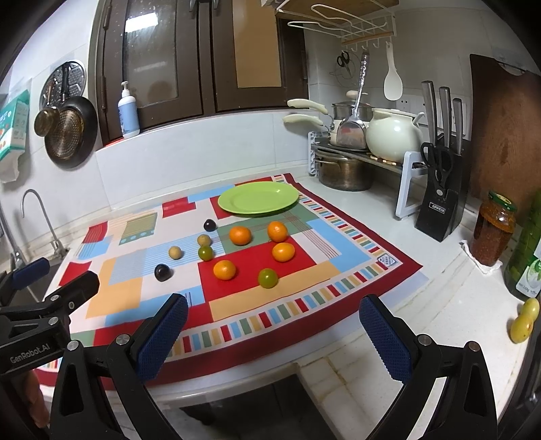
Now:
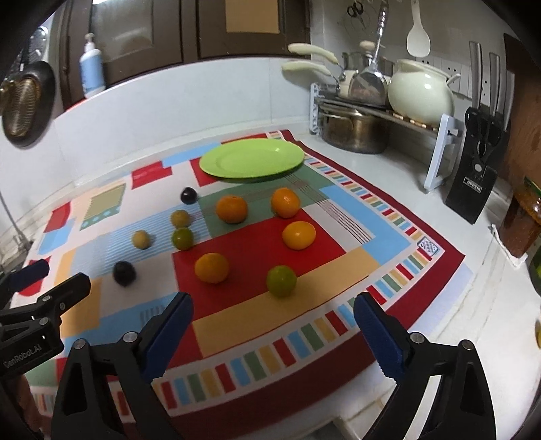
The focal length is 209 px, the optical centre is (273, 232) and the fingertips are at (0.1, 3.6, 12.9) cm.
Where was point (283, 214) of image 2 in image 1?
[275, 239]
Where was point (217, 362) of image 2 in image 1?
[222, 324]
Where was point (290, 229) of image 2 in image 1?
[276, 248]
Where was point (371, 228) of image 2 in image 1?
[339, 248]
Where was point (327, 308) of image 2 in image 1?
[297, 296]
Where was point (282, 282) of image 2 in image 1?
[266, 278]
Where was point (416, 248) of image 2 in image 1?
[374, 262]
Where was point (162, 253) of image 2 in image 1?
[189, 263]
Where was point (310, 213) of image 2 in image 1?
[296, 238]
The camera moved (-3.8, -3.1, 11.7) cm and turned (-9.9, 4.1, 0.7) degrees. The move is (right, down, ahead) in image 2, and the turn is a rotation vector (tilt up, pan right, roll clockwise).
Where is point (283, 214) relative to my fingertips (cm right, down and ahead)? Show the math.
In image 1: (275, 239)
Lens distortion: small
Without the rotation = (275, 239) rotated by (9.9, -4.1, -0.7) degrees = (260, 203)
Parallax in x = 260 − 283 = -23 px
Pixels from centre = 260 − 273 = -13 px
Depth = (focal length × move right − pixels from centre × move ahead) ÷ parallax = (209 × (-3.8) − (-13) × 11.7) ÷ (-23) = (-794.2 − (-152.1)) ÷ (-23) = -642.1 ÷ (-23) = 27.9 cm
Right of the camera = (x − centre x) × depth ÷ focal length = (283 − 273) × 27.9 ÷ 209 = 1.3 cm
Down from the camera = (y − centre y) × depth ÷ focal length = (214 − 232) × 27.9 ÷ 209 = -2.4 cm
Offset = (right, down, depth) − fingertips = (1.3, -2.4, 27.9) − (0.1, 3.6, 12.9) = (1.2, -6.0, 15.0) cm
Between the fingers? no
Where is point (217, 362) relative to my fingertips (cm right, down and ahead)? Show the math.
In image 1: (222, 324)
Lens distortion: too large to triangulate
Estimated depth ≈ 14.6 cm
Right of the camera ≈ -4.7 cm
Down from the camera ≈ 10.9 cm
Offset = (right, down, depth) − fingertips = (-4.7, 10.9, 14.6) − (0.1, 3.6, 12.9) = (-4.8, 7.3, 1.7) cm
Between the fingers? no
